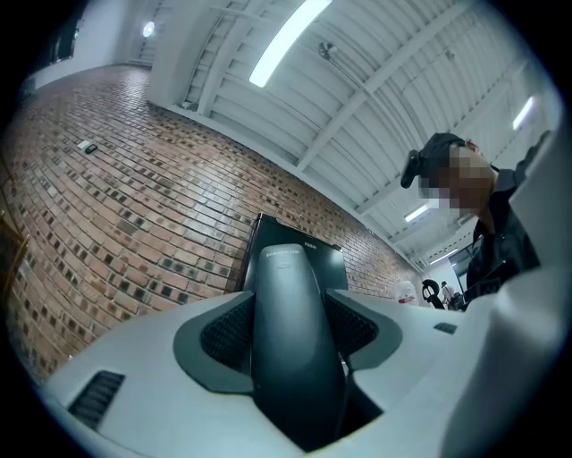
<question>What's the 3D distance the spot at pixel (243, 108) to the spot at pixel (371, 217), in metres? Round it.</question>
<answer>About 2.9 m.</answer>
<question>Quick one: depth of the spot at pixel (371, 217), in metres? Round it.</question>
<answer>About 2.6 m.</answer>
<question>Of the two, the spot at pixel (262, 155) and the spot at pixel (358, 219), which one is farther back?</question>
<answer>The spot at pixel (358, 219).</answer>
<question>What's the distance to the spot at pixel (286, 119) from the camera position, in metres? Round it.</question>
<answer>About 1.5 m.</answer>
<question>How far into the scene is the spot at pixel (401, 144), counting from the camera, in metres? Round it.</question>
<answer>About 1.4 m.</answer>
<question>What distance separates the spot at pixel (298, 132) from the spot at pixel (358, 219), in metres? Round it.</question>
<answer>About 1.7 m.</answer>
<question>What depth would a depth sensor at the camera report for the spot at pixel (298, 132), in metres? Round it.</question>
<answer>About 1.6 m.</answer>
